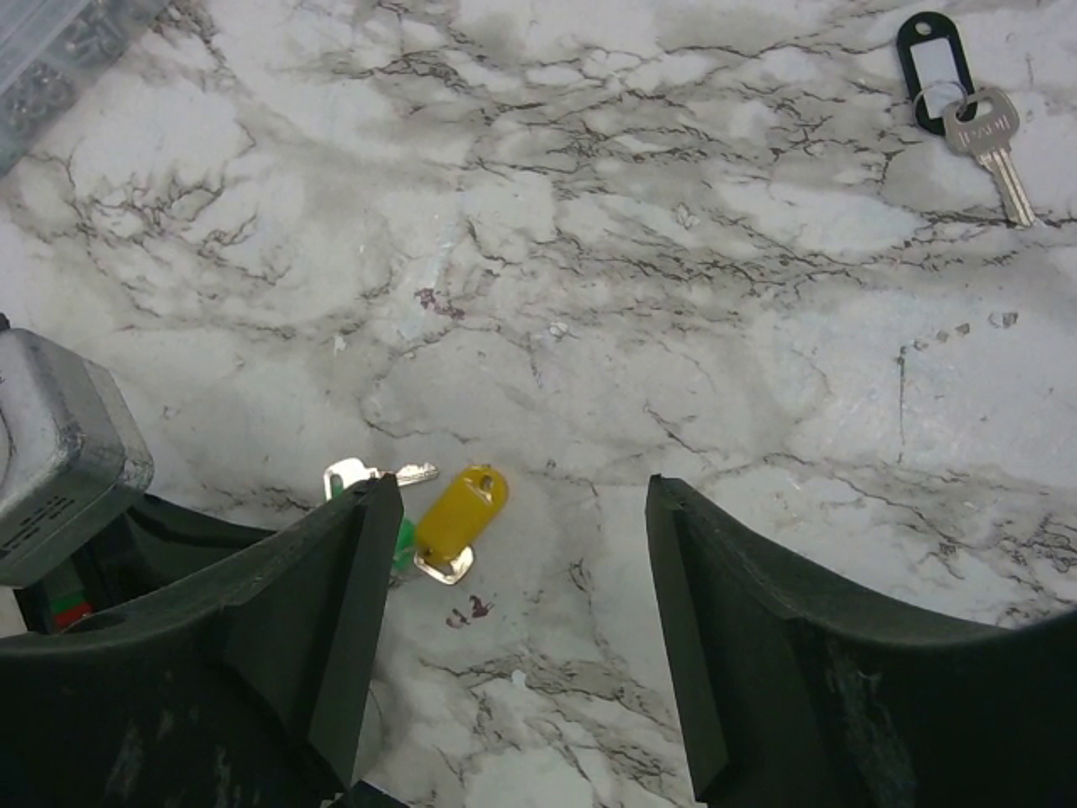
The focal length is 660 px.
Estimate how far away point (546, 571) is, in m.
0.273
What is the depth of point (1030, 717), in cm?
3.7
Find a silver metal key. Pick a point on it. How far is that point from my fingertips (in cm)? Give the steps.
Where the fingertips would meet: at (517, 495), depth ≈ 14.9 cm
Silver metal key: at (985, 135), depth ≈ 24.2 cm
Forward = object depth - fingertip depth = 24.2 - 14.9 = 9.3 cm
Right of the fingertips ≈ 17.0 cm
Down from the fingertips ≈ -12.1 cm
Straight-line distance = √(forward² + right² + down²) = √(9.3² + 17.0² + (-12.1)²) = 22.8 cm
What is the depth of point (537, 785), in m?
0.271
